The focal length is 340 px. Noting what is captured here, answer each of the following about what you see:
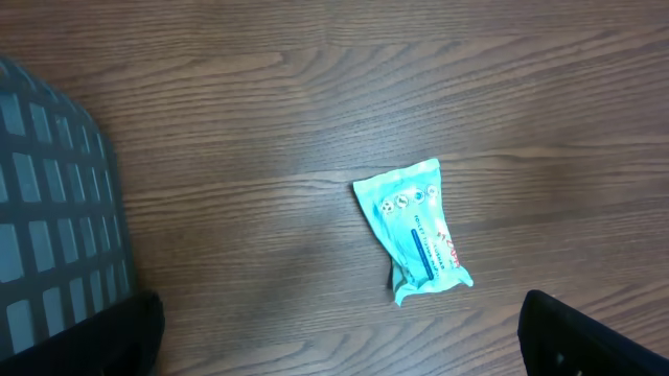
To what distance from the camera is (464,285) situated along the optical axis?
35.1cm

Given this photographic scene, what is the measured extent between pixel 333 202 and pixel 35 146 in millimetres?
226

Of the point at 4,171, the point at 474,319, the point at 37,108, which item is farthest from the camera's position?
the point at 474,319

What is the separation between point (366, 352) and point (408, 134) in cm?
22.4

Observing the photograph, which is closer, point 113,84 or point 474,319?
point 113,84

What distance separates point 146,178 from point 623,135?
50.5cm

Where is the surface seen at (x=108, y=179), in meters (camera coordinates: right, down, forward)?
(-0.195, -0.008, 0.287)

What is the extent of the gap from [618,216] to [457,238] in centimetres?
19.0

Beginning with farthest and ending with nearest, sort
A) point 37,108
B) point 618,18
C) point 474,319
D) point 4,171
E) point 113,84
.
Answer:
point 618,18 → point 474,319 → point 113,84 → point 37,108 → point 4,171

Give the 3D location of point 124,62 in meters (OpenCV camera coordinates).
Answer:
(-0.199, -0.120, 0.317)

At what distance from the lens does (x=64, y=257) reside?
19.9cm

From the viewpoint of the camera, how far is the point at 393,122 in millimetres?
346

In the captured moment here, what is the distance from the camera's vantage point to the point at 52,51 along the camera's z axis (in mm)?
310

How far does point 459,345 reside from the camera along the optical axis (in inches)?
13.74

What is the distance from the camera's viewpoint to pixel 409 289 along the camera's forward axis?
32.4 cm

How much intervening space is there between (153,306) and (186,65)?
0.955 feet

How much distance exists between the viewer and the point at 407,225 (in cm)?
32.3

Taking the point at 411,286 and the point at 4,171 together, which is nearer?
the point at 4,171

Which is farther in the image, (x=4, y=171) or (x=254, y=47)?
(x=254, y=47)

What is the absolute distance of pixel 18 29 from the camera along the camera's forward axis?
1.007 feet

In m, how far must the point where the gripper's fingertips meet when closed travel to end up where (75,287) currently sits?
0.196

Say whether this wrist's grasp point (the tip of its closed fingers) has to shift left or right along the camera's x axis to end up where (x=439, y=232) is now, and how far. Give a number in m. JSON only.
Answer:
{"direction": "right", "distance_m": 0.098}

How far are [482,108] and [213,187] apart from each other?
0.938 feet

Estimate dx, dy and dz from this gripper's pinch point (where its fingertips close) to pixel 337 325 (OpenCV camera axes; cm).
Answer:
(0.1, 10.1, 23.9)

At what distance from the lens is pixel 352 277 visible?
0.337 m

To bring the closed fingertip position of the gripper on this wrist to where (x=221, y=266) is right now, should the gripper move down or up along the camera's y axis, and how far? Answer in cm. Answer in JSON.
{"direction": "down", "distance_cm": 4.1}

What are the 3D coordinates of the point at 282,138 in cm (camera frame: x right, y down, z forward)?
(-5.3, -4.9, 33.2)
